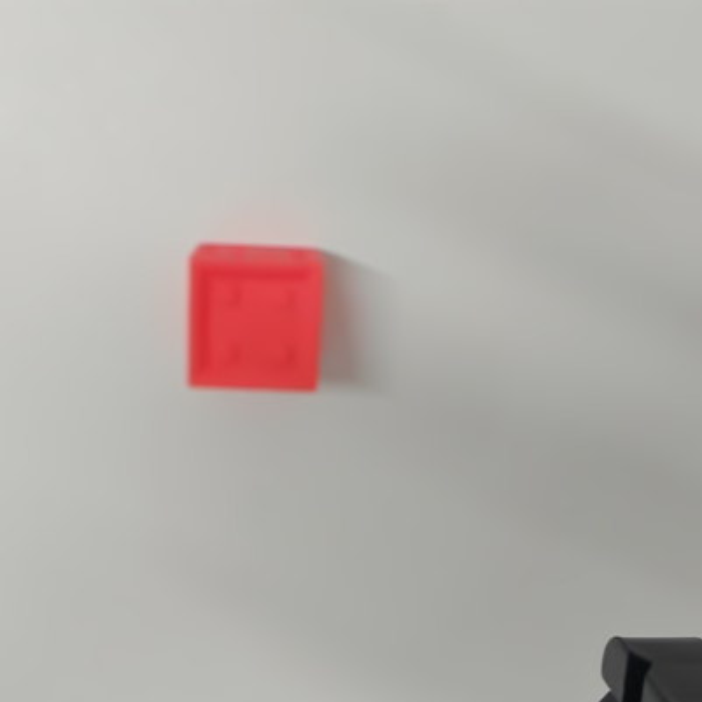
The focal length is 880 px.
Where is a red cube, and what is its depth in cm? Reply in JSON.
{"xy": [254, 296], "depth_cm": 35.7}
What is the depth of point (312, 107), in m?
0.384
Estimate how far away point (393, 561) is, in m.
0.442
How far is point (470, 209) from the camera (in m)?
0.395
